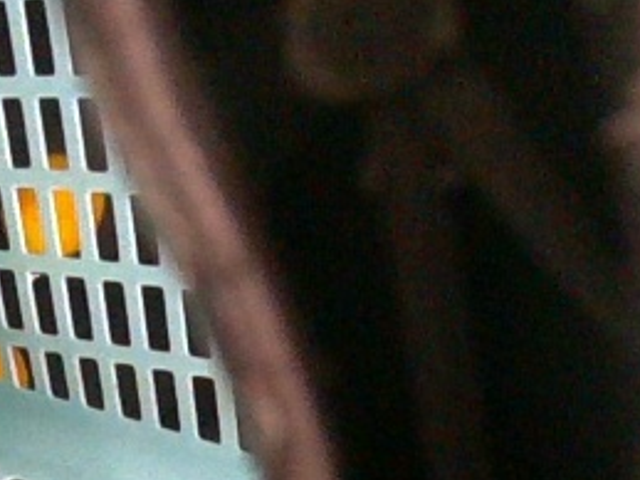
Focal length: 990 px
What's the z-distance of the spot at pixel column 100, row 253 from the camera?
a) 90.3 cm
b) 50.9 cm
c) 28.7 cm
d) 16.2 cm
c
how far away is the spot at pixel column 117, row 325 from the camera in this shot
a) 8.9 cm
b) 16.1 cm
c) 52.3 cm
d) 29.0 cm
d
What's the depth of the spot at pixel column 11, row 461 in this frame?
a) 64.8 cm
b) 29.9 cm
b
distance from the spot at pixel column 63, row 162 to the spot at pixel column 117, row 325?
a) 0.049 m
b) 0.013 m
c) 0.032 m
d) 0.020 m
a
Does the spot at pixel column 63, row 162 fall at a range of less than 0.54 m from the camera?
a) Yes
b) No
a
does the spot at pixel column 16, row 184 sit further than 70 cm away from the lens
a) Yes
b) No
b
